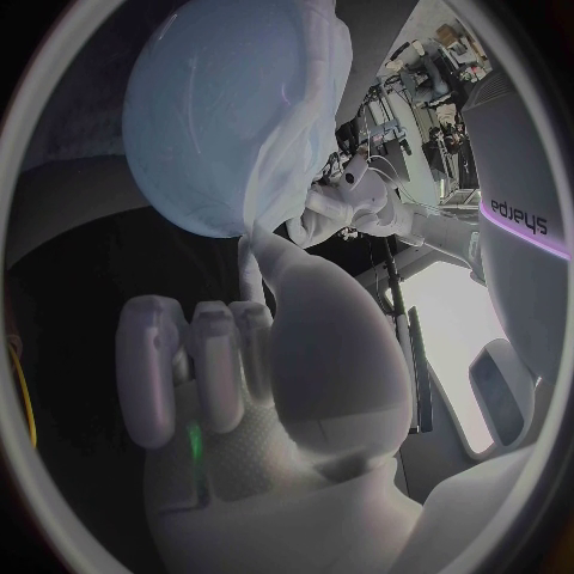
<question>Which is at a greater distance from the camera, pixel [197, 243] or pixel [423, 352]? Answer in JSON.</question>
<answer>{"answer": "pixel [197, 243]"}</answer>
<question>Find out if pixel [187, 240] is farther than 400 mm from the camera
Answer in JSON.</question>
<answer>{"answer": true}</answer>
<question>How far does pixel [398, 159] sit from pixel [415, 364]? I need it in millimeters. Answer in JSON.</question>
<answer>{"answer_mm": 1322}</answer>
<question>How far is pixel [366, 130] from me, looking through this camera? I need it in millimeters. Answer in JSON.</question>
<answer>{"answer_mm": 916}</answer>
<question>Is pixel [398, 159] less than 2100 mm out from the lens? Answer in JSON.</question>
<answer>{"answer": true}</answer>
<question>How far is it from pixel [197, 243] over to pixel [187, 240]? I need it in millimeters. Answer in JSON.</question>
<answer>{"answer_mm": 75}</answer>
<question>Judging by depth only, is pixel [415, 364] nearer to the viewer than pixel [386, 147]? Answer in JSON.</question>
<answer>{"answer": true}</answer>
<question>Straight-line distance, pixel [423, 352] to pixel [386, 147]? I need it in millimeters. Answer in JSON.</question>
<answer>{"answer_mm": 1321}</answer>
